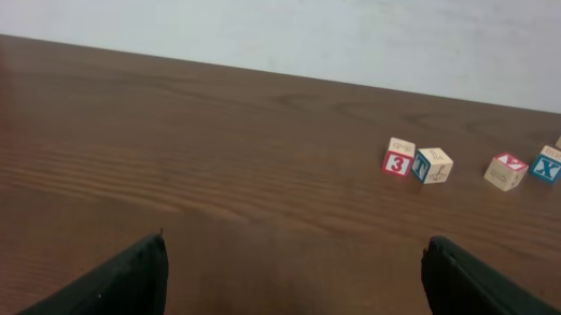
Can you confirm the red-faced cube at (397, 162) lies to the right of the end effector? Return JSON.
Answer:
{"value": true}
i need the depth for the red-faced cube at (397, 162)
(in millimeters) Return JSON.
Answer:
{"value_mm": 396}
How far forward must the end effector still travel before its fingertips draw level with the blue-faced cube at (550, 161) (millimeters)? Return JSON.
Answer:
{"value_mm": 290}
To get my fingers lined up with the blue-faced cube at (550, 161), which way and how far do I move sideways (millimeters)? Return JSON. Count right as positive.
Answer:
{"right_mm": 308}
